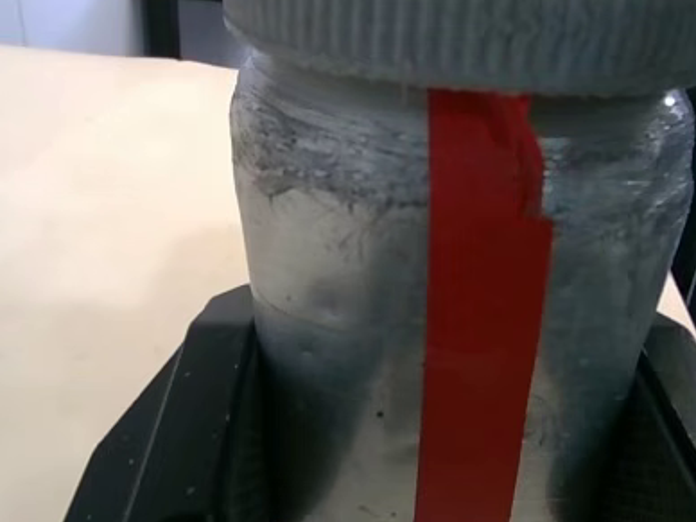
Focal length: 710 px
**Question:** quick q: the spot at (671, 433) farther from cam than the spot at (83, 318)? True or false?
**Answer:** False

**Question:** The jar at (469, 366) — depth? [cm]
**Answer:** 6.2 cm

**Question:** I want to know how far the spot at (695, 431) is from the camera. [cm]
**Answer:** 6.3 cm

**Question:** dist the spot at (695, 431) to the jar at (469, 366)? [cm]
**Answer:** 2.2 cm

